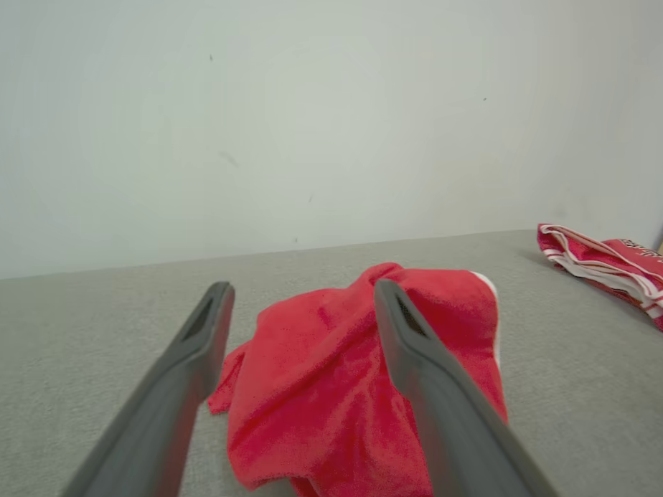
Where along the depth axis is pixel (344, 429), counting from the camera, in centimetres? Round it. 15
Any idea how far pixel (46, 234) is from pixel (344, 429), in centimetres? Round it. 64
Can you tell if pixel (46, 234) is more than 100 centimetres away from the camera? nope
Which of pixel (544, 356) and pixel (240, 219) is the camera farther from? pixel (240, 219)
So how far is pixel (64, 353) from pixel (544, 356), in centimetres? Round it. 38
